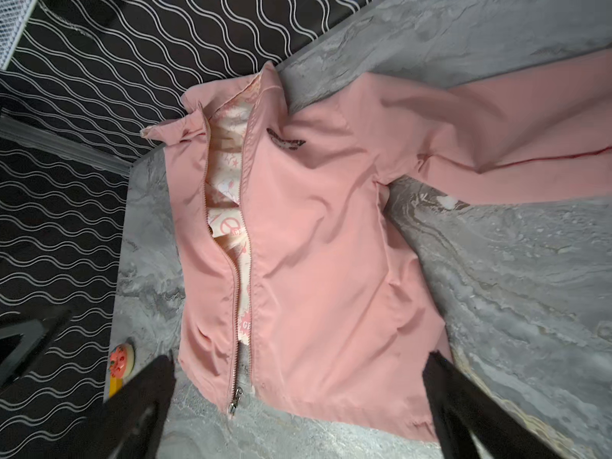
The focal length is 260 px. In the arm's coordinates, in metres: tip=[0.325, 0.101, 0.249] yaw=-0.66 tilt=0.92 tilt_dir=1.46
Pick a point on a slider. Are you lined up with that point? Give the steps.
Slider: pixel (235, 394)
Going straight down, the gripper lands at: (417, 323)
Error right in the image ≈ -0.285 m
Error up in the image ≈ -0.110 m
Image right, in the arm's axes = (cos(yaw), sin(yaw)) = (cos(-0.66), sin(-0.66)) = (0.790, -0.613)
Image up, in the arm's axes = (-sin(yaw), cos(yaw)) = (0.613, 0.790)
Move = error right · image right + error up · image up = -0.285 · (0.790, -0.613) + (-0.110) · (0.613, 0.790) = (-0.293, 0.088) m
Target = tip + move = (0.325, 0.101) + (-0.293, 0.088) = (0.032, 0.189) m
Length of the move = √((-0.293)² + 0.088²) = 0.306 m
Lined up (within 0.02 m)? 0.306 ≥ 0.02, so no
